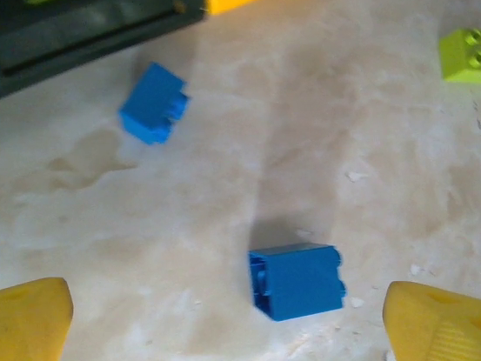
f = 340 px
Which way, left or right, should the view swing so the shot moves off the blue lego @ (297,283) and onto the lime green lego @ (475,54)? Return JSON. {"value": "right"}
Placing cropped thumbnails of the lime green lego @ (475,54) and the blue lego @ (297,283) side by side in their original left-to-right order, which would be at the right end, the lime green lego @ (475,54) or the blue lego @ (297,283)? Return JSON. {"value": "the lime green lego"}
